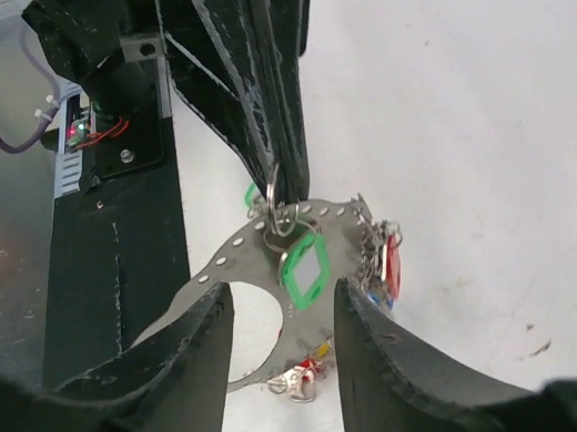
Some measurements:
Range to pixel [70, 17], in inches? 15.6 in.
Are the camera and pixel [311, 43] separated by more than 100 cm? Nope.
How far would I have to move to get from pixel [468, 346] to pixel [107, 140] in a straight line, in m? 0.391 m.
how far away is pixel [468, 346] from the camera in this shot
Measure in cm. 32.7 cm.
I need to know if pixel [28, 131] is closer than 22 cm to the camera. Nope.
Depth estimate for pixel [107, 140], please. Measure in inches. 19.4 in.
